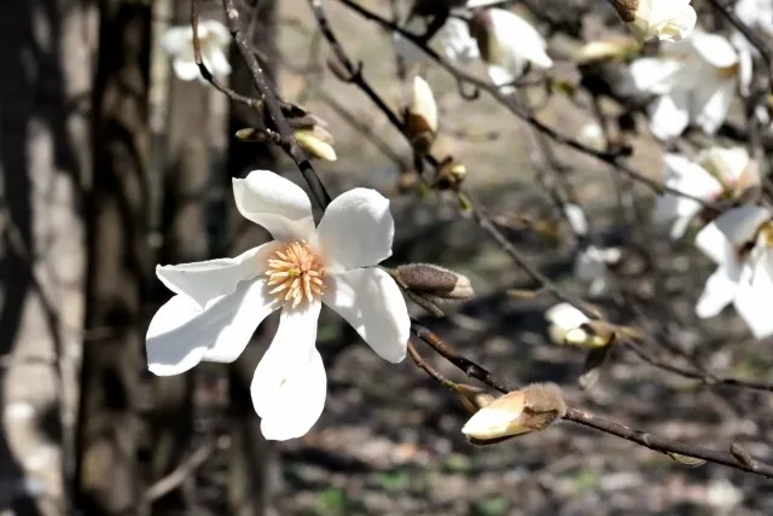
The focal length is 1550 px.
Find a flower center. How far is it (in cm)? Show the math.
Location: (295, 273)
Edges: (290, 242), (301, 301)
Apparent size = √((301 − 290)² + (301 − 242)²) = 60 px
Actual size ≈ 2.1 cm
Distance from the camera = focal length × actual size ÷ apparent size = 1550 × 2.1 ÷ 60 = 54.2 cm
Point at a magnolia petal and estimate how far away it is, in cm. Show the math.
Location: (203, 329)
Edges: (147, 354), (265, 301)
Apparent size = √((265 − 147)² + (354 − 301)²) = 129 px
Actual size ≈ 4.3 cm
Distance from the camera = focal length × actual size ÷ apparent size = 1550 × 4.3 ÷ 129 = 51.7 cm
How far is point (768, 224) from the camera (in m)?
0.66
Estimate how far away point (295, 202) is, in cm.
50.8
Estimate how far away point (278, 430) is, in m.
0.51
